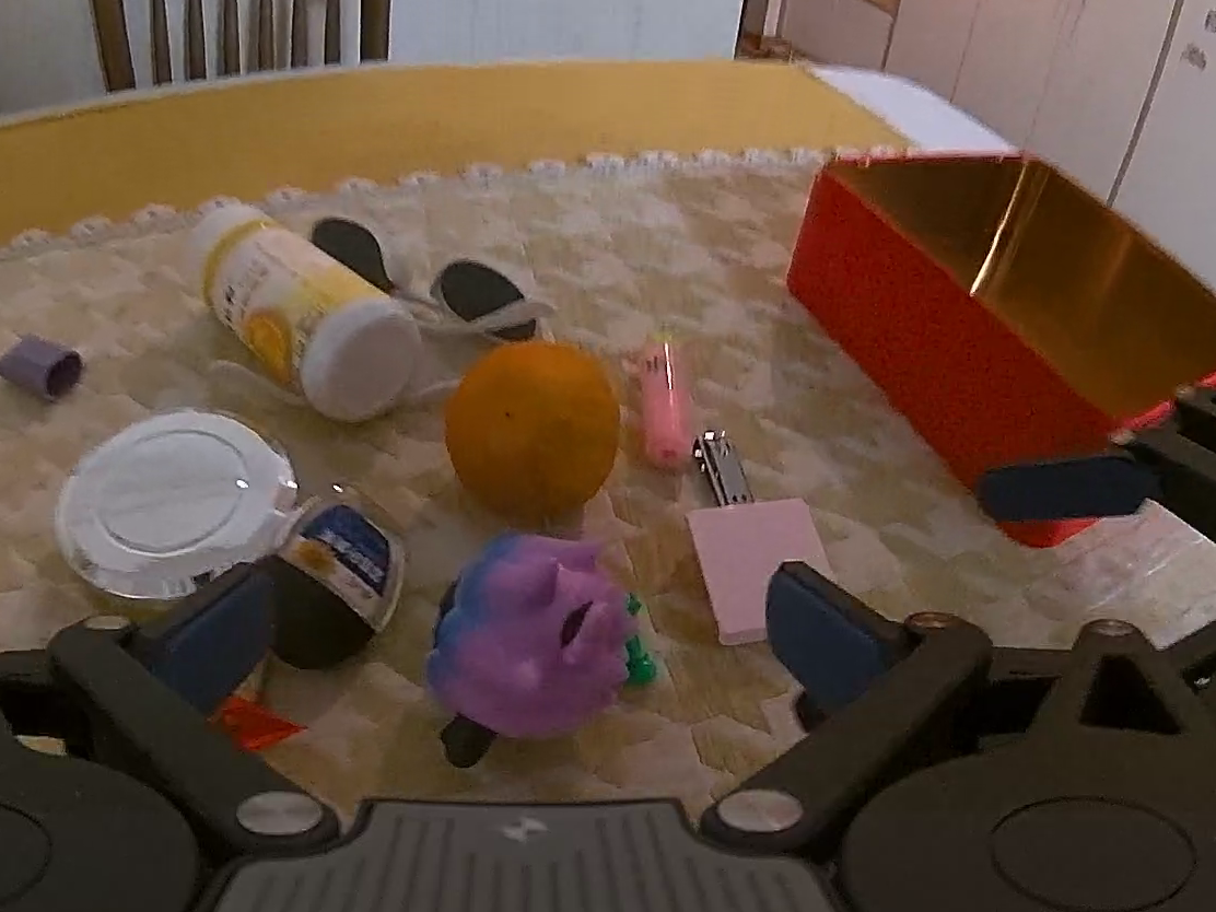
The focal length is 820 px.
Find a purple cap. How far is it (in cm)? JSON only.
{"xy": [37, 365], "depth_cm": 27.0}
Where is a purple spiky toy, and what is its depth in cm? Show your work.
Position in the image: (529, 638)
Opposite edges: (436, 630), (628, 645)
Size in the image = sqrt((628 - 436)^2 + (645 - 630)^2) = 193 px
Real size: about 4.4 cm
Depth = focal length * real size / size in the image = 820 * 4.4 / 193 = 18.7 cm
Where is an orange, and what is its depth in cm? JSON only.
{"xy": [532, 436], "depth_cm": 22.5}
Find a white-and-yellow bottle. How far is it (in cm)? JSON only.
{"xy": [301, 322], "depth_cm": 25.6}
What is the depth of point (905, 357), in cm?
29.7
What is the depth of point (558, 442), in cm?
22.6
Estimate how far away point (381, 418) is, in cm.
28.4
